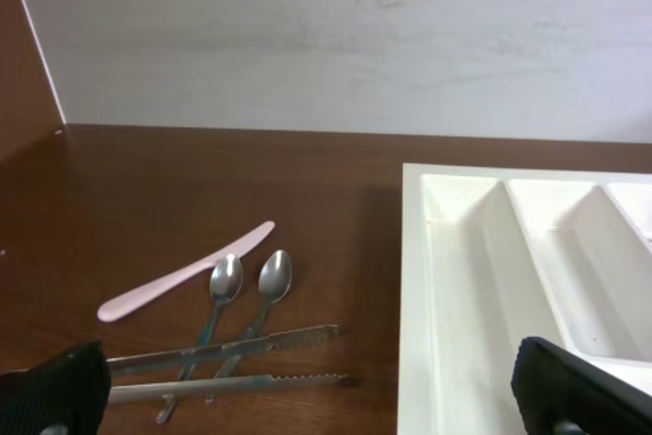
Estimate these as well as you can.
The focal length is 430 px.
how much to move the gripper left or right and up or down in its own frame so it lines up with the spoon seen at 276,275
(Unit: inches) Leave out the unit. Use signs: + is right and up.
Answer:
-1.2, -5.1
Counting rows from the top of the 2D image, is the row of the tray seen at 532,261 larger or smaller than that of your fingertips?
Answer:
smaller
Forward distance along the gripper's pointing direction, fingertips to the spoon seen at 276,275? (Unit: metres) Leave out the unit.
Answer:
0.221
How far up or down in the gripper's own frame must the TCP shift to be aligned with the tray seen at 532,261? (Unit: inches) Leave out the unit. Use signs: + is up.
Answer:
-3.7
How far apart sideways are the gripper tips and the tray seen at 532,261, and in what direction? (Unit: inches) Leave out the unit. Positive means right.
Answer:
+6.1
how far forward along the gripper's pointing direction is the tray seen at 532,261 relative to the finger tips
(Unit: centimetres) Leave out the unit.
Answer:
18.7
